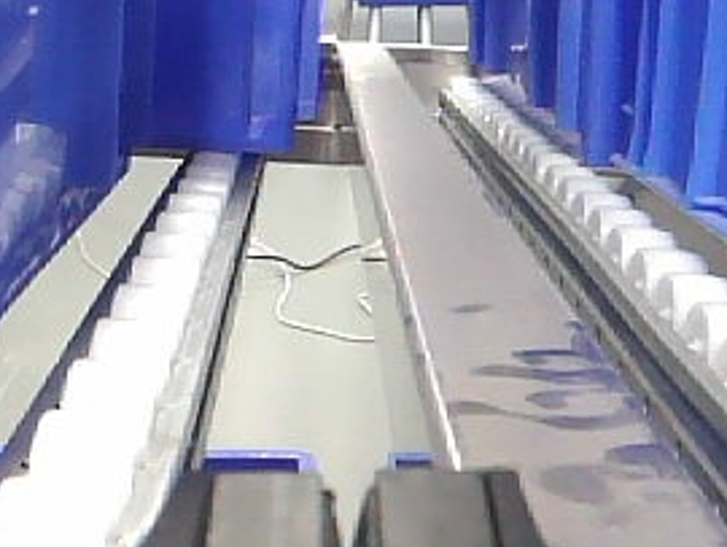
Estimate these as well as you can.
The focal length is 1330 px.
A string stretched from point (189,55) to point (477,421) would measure 38 centimeters.
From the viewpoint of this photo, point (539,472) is 27 centimeters away.
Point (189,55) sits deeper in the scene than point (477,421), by 33 centimeters.
